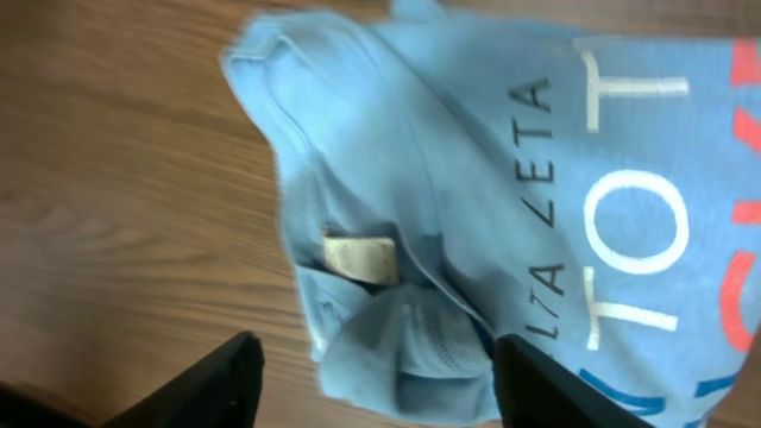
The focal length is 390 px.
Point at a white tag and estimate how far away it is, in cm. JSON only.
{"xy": [360, 257], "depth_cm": 19.4}
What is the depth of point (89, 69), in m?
0.240
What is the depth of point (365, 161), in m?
0.187
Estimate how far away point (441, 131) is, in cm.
17.1
